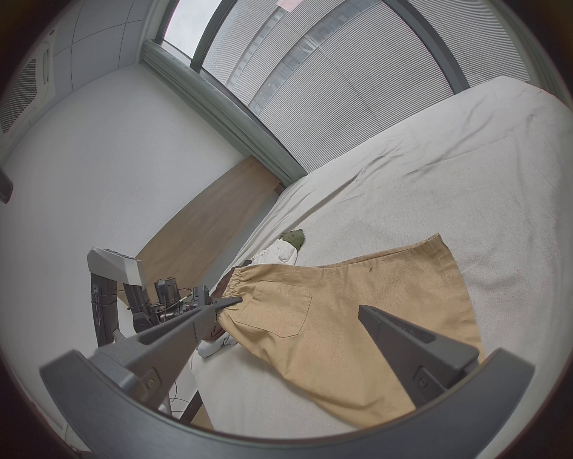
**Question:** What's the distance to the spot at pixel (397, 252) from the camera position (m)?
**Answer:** 0.234 meters.

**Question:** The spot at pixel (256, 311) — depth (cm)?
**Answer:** 30.9 centimeters.

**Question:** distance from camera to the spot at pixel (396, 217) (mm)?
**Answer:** 293 millimeters.

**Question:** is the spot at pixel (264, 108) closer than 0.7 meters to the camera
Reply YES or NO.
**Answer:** NO.

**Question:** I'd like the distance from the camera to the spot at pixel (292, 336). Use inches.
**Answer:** 9.7 inches.

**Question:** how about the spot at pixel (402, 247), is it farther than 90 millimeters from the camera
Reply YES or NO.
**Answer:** YES.

